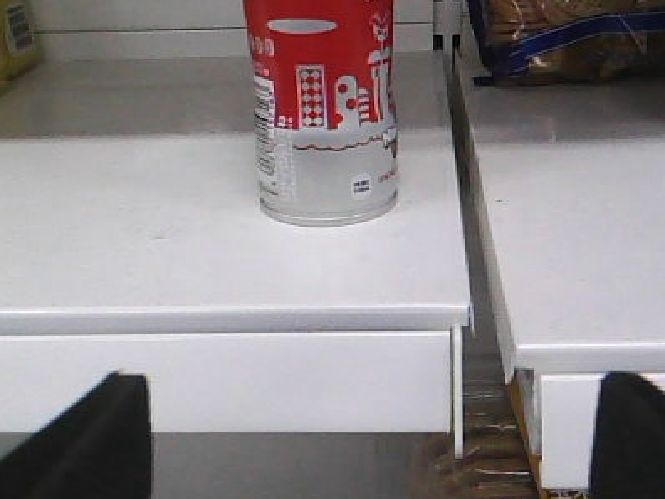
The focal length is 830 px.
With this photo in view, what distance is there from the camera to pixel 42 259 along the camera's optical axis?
0.280m

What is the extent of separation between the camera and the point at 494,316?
0.247 m

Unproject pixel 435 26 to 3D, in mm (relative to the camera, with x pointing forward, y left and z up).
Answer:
(542, -68, 148)

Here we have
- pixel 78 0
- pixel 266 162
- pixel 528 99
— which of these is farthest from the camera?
pixel 78 0

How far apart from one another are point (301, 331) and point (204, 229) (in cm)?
6.6

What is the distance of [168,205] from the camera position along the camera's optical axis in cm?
31.6

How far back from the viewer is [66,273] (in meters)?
0.271

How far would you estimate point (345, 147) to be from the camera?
288 millimetres

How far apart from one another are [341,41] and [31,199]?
144 millimetres

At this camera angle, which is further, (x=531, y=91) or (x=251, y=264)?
(x=531, y=91)

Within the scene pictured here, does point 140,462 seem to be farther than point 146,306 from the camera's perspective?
No

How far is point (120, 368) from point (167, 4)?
349mm

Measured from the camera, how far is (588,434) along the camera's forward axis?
209mm

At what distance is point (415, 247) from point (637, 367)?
86mm

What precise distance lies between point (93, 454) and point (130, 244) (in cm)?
19.5

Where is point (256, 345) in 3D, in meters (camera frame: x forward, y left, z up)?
(0.250, 0.023, -0.029)

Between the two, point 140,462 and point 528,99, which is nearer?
point 140,462

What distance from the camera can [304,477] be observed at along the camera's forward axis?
1.997ft

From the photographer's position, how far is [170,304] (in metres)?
0.251

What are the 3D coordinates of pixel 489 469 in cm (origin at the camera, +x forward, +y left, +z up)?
(48.2, -9.1, -12.7)

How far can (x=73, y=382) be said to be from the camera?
26.1 cm

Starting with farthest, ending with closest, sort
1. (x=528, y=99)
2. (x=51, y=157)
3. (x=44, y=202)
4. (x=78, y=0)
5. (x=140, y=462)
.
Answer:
(x=78, y=0), (x=528, y=99), (x=51, y=157), (x=44, y=202), (x=140, y=462)

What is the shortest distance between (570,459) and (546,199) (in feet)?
0.383
